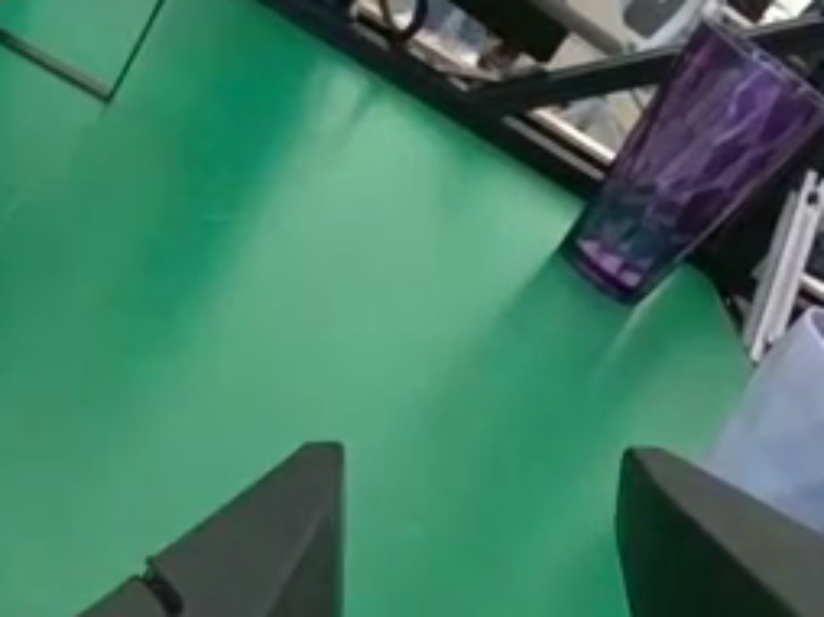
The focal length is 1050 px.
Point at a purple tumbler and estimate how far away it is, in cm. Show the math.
Position in the image: (692, 160)
Edges: (635, 130), (738, 210)
Span in pixels = √((738 - 635)² + (210 - 130)²) = 130 px
Real span ≈ 7.7 cm
Depth = focal length × real span / span in pixels = 1050 × 7.7 / 130 = 62.2 cm
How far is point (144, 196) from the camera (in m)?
0.436
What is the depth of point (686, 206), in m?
0.623
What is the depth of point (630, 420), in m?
0.525
